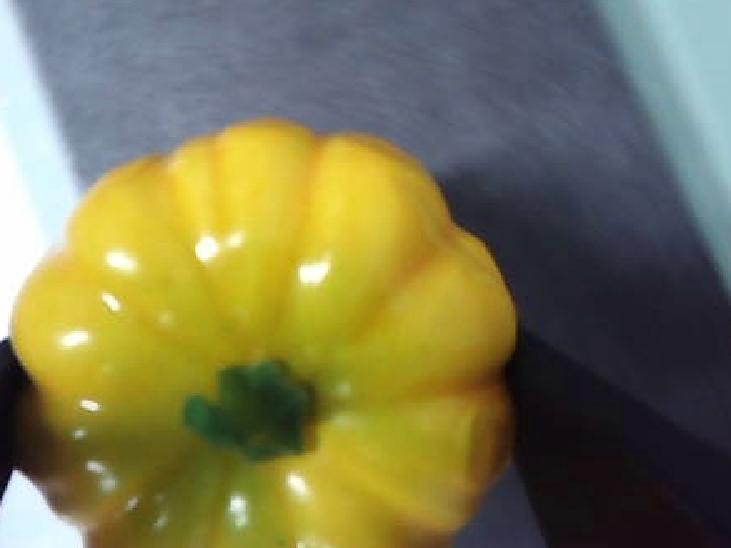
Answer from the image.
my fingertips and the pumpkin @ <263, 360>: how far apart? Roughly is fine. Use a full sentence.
Measured from the fingertips, the pumpkin @ <263, 360> is 2 cm away.
